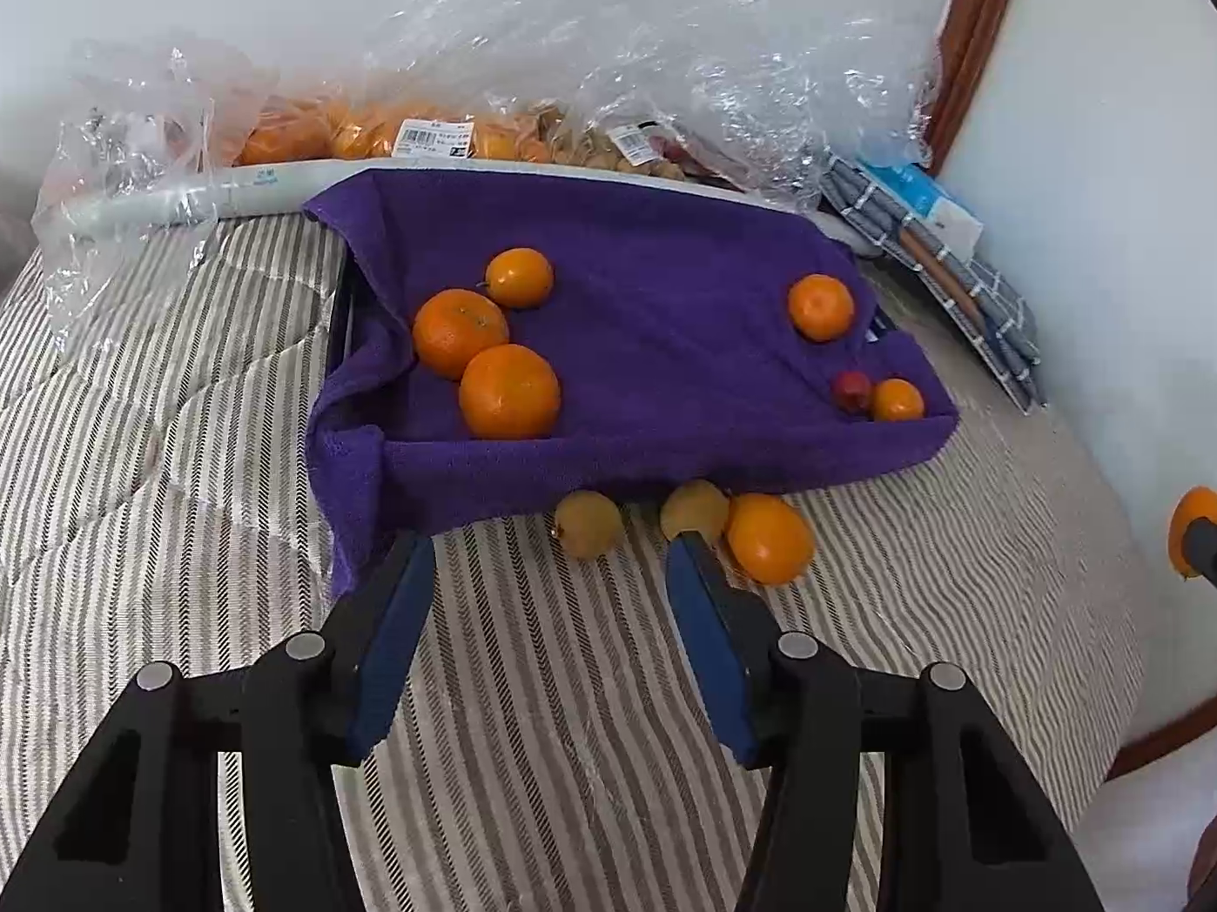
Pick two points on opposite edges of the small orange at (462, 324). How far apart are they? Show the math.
Actual size ~ 3.9 cm
Endpoints: (419, 358), (492, 302)
Size in the image = sqrt((492 - 419)**2 + (358 - 302)**2) = 92 px
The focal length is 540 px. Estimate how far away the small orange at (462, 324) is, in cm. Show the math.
Depth = focal length * actual size / size in the image = 540 * 3.9 / 92 = 22.9 cm
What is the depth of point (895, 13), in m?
0.351
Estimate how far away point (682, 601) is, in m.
0.103
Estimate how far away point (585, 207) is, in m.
0.324
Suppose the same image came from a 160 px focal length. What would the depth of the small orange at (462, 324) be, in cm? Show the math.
Depth = focal length * actual size / size in the image = 160 * 3.9 / 92 = 6.8 cm
